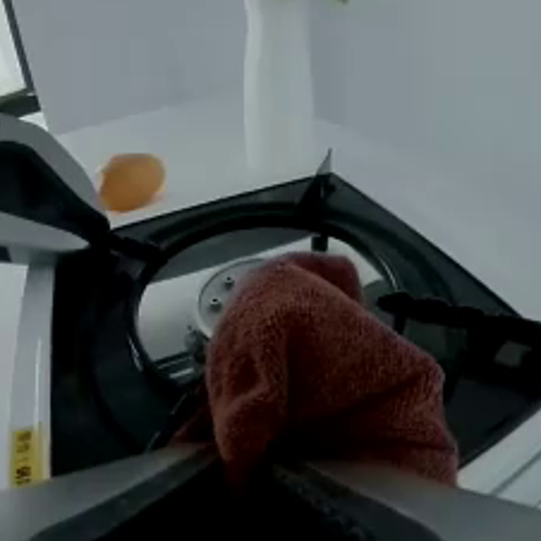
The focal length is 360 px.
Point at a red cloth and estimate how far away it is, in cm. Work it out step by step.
Position in the image: (305, 372)
Opposite edges: (207, 366), (440, 369)
Size in the image = √((440 - 207)² + (369 - 366)²) = 233 px
True size ≈ 6.3 cm
Distance from the camera = focal length · true size / size in the image = 360 · 6.3 / 233 = 9.7 cm
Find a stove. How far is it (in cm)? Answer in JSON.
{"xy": [130, 295], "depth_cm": 18.8}
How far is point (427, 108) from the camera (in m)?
0.888
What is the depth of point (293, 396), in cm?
9.0
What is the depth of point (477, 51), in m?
0.681
